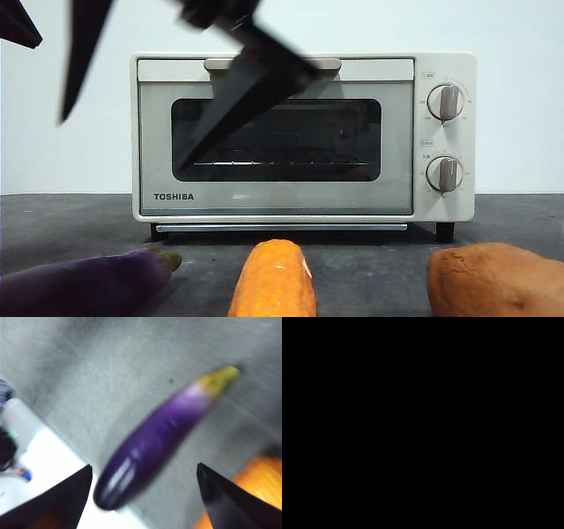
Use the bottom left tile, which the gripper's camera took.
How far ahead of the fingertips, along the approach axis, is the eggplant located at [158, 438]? The forward offset of the eggplant located at [158, 438] from the gripper's fingertips along the gripper's axis is 7.9 centimeters.
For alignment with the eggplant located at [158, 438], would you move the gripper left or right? Relative to the end effector, the eggplant located at [158, 438] falls on the right.
